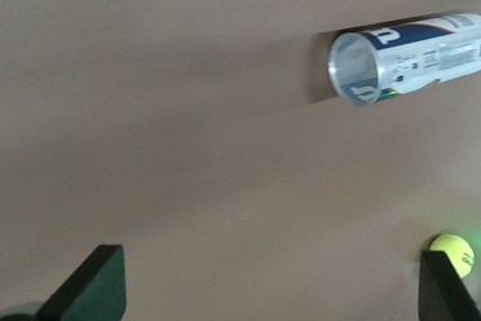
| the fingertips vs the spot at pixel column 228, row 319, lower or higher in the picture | higher |
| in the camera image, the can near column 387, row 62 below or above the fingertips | above |
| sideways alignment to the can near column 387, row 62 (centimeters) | right by 9 |
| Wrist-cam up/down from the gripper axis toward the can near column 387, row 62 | up |
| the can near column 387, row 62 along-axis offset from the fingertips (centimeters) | 33 |
